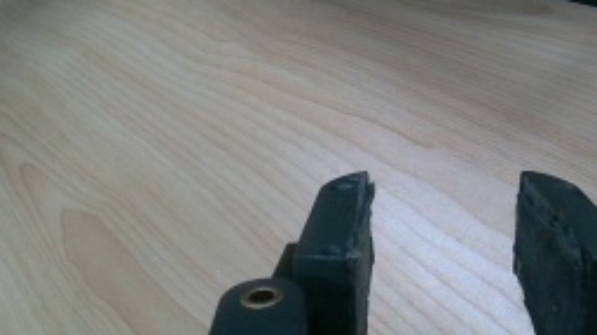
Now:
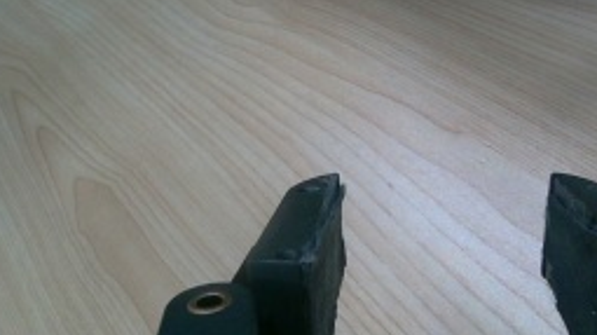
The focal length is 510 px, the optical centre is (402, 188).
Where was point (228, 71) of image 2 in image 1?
[209, 102]
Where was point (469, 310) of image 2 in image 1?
[449, 303]
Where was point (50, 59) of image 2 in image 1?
[30, 100]
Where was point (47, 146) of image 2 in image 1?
[32, 182]
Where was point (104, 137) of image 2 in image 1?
[89, 169]
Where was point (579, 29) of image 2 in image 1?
[532, 49]
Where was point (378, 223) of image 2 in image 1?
hidden
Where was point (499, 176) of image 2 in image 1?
[469, 182]
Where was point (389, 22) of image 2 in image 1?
[360, 51]
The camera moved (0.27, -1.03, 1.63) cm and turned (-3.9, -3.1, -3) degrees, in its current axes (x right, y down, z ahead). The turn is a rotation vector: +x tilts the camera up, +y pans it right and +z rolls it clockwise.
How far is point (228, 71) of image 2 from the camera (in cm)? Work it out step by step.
Same point in image 1: (209, 102)
Lens distortion: small
With the camera's turn undone = (209, 102) rotated by (3.9, 3.1, 3) degrees = (243, 58)
Disparity in x = 243 − 228 = 15 px
Pixels from centre = 243 − 402 = -159 px
Depth = (focal length × move right − pixels from centre × move ahead) ÷ disparity = (510 × 0.27 − (-159) × 1.63) ÷ 15 = (137.7 − (-259.17)) ÷ 15 = 396.87 ÷ 15 = 26.5 cm
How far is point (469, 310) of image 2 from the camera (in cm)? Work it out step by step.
Same point in image 1: (449, 303)
Lens distortion: small
With the camera's turn undone = (449, 303) rotated by (3.9, 3.1, 3) degrees = (471, 271)
Disparity in y = 271 − 310 = -39 px
Pixels from centre = 271 − 188 = 83 px
Depth = (focal length × move down − pixels from centre × move ahead) ÷ disparity = (510 × (-1.03) − 83 × 1.63) ÷ (-39) = (-525.3 − 135.29) ÷ (-39) = -660.59 ÷ (-39) = 16.9 cm
